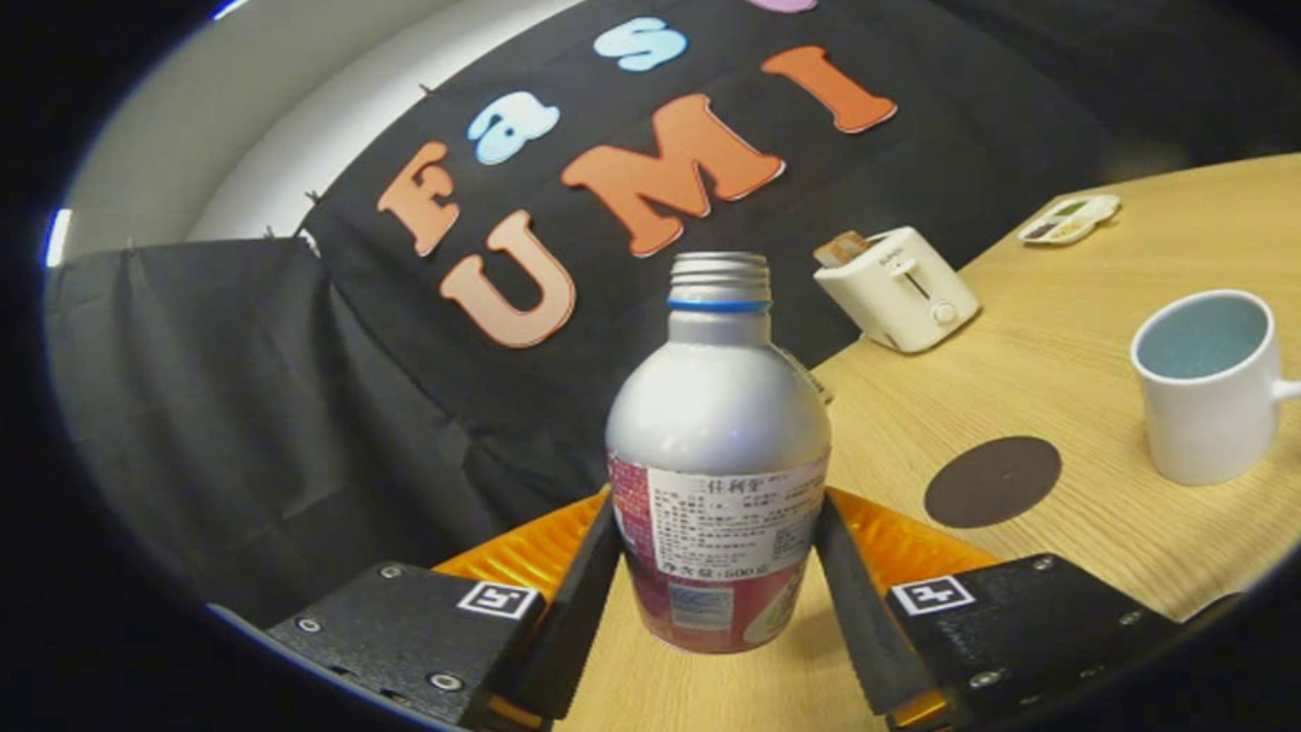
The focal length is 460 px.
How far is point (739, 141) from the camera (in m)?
0.798
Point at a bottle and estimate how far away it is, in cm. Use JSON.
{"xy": [718, 458], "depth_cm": 10.3}
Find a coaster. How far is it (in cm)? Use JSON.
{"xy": [992, 481], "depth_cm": 23.7}
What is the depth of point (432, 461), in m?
0.949
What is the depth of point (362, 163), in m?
0.915
